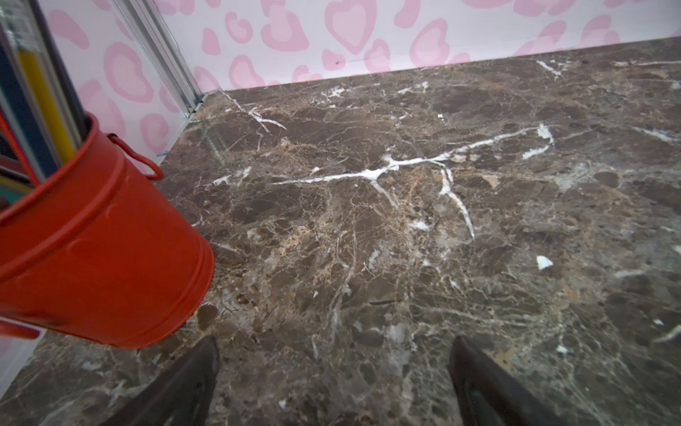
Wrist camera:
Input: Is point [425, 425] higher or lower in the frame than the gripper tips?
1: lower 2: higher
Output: 1
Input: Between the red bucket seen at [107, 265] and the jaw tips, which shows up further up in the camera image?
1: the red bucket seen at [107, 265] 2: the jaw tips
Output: 1
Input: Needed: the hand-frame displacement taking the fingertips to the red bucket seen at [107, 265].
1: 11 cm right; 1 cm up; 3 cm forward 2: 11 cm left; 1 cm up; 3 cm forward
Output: 2
